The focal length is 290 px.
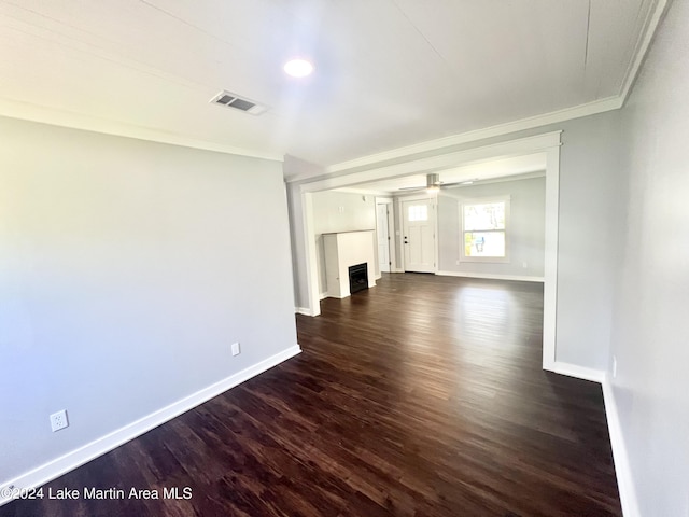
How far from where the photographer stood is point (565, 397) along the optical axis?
7.64ft

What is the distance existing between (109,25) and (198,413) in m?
2.62

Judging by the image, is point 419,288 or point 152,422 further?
point 419,288

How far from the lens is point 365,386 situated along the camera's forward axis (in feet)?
8.84

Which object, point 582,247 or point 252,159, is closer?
point 582,247

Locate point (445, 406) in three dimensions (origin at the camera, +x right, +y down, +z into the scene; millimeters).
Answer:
(801, 1178, 2316)

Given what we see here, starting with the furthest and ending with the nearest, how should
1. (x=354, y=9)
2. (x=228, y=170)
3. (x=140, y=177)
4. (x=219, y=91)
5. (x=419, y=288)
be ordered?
(x=419, y=288) → (x=228, y=170) → (x=140, y=177) → (x=219, y=91) → (x=354, y=9)

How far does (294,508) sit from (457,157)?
10.1 feet

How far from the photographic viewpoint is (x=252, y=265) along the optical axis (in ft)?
9.95

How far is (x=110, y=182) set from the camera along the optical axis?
2.10 m

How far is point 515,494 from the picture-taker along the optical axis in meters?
1.56

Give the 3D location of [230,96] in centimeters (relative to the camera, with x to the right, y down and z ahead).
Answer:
(-74, -105, 189)

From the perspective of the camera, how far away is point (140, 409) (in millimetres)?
2271

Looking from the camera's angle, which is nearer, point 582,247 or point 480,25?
point 480,25

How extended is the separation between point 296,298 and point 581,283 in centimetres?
388

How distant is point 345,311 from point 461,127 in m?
3.31

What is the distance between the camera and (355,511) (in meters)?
1.53

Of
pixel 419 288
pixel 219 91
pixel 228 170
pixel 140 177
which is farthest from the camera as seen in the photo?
pixel 419 288

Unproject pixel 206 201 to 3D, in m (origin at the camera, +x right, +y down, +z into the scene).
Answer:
(-1.26, -0.51, 2.64)

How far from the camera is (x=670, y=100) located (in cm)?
105

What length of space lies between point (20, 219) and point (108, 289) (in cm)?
62

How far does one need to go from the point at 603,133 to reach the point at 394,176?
1859 millimetres

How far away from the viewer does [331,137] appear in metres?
2.80
